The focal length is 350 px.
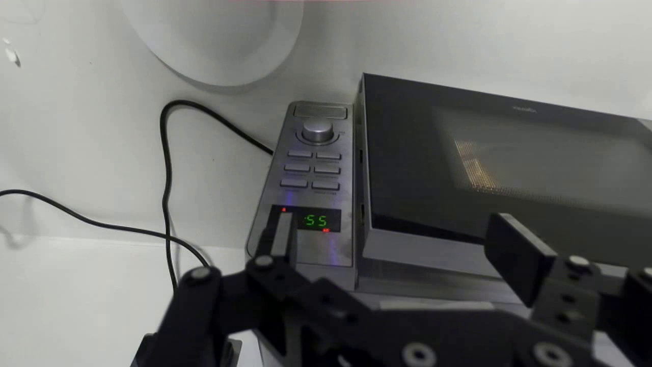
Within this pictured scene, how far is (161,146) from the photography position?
49.1cm

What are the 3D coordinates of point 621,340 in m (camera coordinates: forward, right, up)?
(0.110, 0.095, -0.050)

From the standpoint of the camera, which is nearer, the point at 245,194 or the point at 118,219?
the point at 245,194

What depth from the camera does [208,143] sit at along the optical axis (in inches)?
18.99

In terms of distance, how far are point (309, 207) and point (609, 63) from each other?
0.37m

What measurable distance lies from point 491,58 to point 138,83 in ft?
1.36

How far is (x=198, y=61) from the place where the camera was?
1.301ft

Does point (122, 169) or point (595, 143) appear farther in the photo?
point (122, 169)

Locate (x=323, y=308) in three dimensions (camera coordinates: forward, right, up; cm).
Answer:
(8.7, 0.1, -3.1)

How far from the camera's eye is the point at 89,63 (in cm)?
41.9

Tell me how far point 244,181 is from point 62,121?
10.05 inches

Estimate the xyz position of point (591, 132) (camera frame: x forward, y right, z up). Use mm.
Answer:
(359, 278, 52)

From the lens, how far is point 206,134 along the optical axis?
1.550ft

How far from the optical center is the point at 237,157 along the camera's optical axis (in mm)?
494

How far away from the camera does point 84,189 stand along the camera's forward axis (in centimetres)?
55.7

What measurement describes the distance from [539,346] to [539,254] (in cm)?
5.9

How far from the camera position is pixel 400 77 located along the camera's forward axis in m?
0.40

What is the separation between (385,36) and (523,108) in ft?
0.56

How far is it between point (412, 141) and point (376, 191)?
8.1cm

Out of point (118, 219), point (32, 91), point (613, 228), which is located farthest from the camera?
point (118, 219)

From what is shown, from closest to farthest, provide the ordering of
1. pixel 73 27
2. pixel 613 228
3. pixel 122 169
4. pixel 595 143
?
pixel 613 228
pixel 595 143
pixel 73 27
pixel 122 169

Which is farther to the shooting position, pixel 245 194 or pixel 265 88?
pixel 245 194

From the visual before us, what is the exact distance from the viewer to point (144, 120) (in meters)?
0.47
